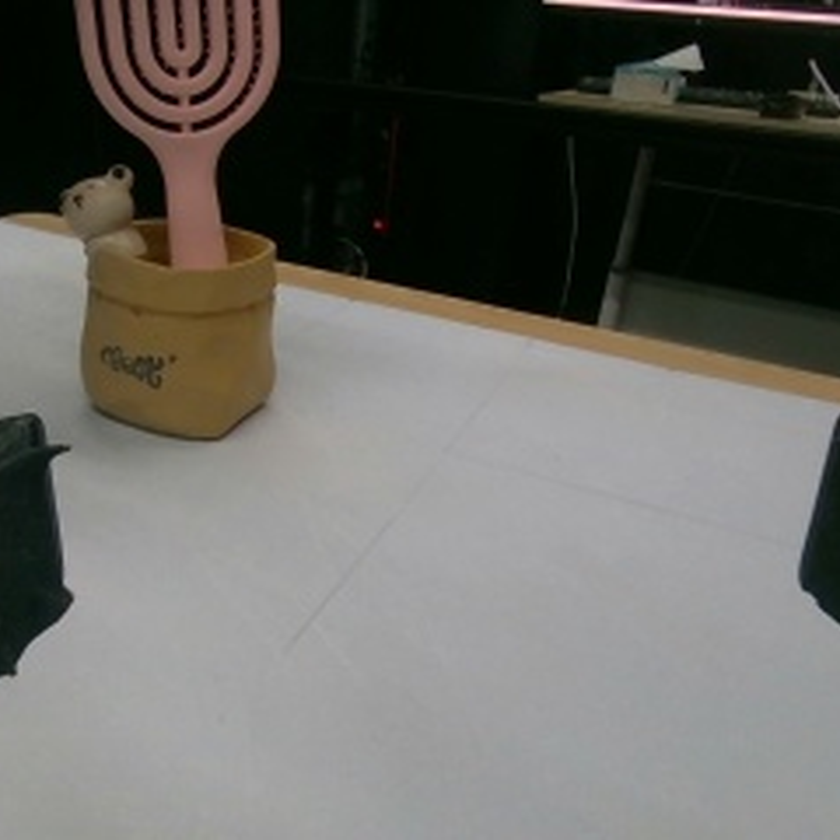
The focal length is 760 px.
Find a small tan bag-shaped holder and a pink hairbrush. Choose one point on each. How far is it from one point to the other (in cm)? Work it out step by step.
Small tan bag-shaped holder: at (180, 323), depth ≈ 29.8 cm
Pink hairbrush: at (180, 54), depth ≈ 27.1 cm
Offset across the image ≈ 9.4 cm
Depth offset = 29.8 - 27.1 = 2.7 cm
Distance = √(offset across the image² + depth offset²) = √(9.4² + 2.7²) = 9.8 cm
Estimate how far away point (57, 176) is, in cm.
152.6
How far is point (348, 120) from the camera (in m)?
1.90
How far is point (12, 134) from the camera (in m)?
1.42
